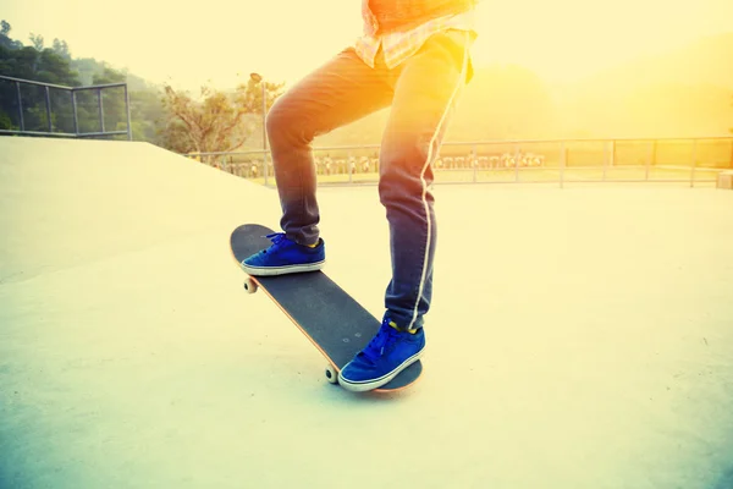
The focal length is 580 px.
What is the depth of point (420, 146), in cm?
148.7
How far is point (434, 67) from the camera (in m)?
1.524
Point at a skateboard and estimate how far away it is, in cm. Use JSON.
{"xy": [318, 309], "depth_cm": 171.6}
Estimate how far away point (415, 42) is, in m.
1.574
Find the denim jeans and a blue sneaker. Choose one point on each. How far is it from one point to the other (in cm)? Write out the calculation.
Denim jeans: at (396, 158), depth ~ 148.0 cm
Blue sneaker: at (382, 358), depth ~ 148.0 cm
Difference across the image ~ 51.1 cm
Depth difference = 148.0 - 148.0 = 0.0 cm
Straight-line distance = sqrt(difference across the image**2 + depth difference**2) = sqrt(51.1**2 + 0.0**2) = 51.1 cm
